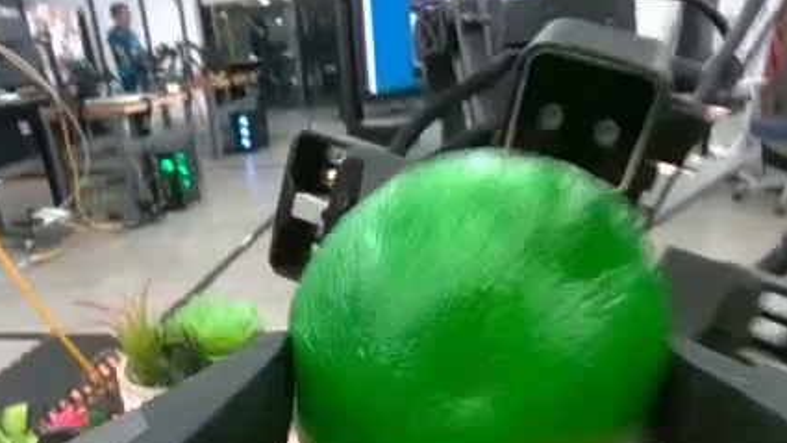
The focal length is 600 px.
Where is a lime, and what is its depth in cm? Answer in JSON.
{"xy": [482, 312], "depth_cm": 8.3}
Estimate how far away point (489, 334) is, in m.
0.082
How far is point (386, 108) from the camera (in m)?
1.367
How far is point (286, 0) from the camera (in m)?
5.658
